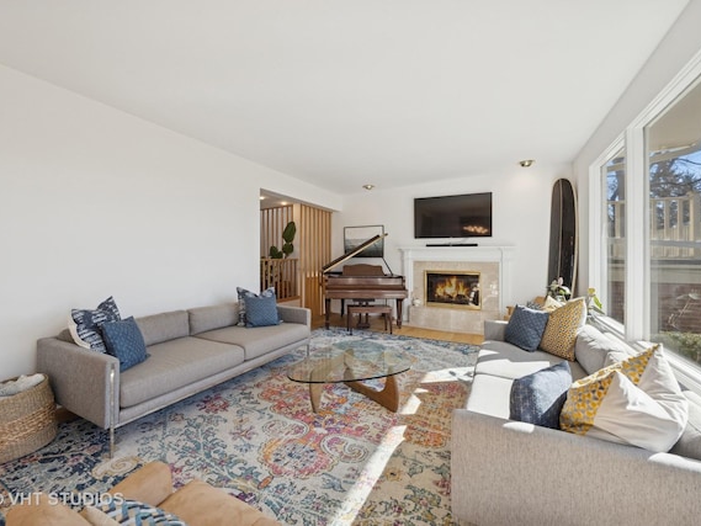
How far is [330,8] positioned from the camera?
166cm

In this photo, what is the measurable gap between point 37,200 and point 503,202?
5545 millimetres

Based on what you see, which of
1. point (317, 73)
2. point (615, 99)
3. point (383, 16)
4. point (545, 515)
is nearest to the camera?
point (545, 515)

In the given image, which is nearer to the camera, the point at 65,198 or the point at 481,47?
the point at 481,47

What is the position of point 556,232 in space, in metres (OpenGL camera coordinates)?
(2.95, 0.44, -4.59)

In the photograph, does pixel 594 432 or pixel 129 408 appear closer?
pixel 594 432

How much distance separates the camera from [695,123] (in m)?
1.85

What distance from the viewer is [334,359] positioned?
9.24 ft

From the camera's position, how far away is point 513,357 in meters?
2.51

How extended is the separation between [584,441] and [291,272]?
543cm

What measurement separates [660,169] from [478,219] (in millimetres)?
2991

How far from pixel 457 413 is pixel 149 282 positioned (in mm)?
3016

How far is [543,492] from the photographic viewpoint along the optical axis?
1170mm

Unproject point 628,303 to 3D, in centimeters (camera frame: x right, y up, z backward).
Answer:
(218, -32, -251)

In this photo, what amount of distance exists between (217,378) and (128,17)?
2461 millimetres

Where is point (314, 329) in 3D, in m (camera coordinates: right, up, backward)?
(-0.62, -1.13, -5.32)

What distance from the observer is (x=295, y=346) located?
3402mm

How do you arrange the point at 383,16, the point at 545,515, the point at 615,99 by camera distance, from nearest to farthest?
the point at 545,515
the point at 383,16
the point at 615,99

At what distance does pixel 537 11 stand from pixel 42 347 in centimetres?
378

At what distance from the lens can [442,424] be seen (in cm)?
229

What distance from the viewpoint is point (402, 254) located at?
5841 millimetres

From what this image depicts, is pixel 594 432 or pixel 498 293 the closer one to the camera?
pixel 594 432

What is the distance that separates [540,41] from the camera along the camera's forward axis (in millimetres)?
1954
